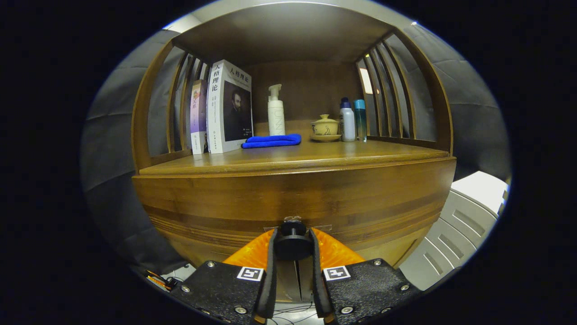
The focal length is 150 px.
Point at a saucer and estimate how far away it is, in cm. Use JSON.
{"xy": [319, 138], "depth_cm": 36.8}
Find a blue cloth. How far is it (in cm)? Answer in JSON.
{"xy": [291, 139], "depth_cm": 33.3}
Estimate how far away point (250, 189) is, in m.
0.148
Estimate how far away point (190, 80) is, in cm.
25.6
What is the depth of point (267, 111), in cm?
46.3
